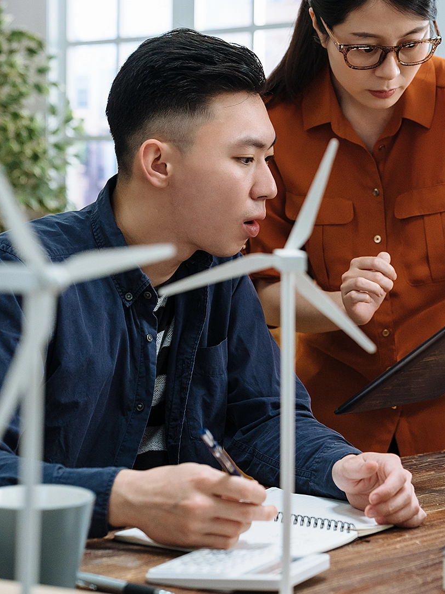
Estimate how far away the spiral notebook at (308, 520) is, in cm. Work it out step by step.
Opposite edges: (115, 537), (391, 525)
True size ≈ 33.0 cm
Size in the image = √((391 - 115)² + (537 - 525)²) = 276 px
Focal length ≈ 970 px
Distance = focal length × true size / size in the image = 970 × 33.0 / 276 = 116.0 cm
